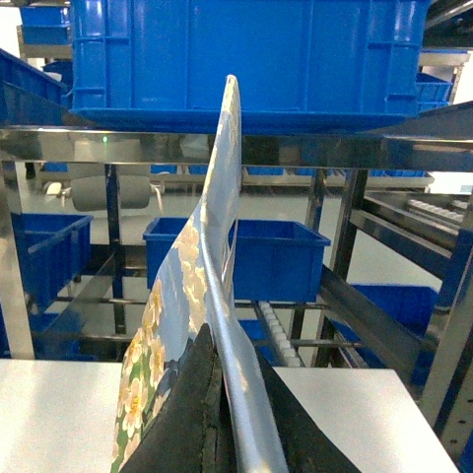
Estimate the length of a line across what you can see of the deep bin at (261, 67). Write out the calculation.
Real span ~ 39.1 cm
Edge pixels: (75, 67), (417, 67)
Span in pixels = 417 - 75 = 342 px
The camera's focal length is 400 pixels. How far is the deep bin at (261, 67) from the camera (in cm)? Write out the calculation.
Distance from the camera = focal length * real span / span in pixels = 400 * 39.1 / 342 = 45.7 cm
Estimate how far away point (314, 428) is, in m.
0.07
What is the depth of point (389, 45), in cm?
43.6
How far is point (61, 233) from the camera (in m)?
0.98
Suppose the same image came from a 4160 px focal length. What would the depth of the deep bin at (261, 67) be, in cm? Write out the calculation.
Distance from the camera = focal length * real span / span in pixels = 4160 * 39.1 / 342 = 475.6 cm
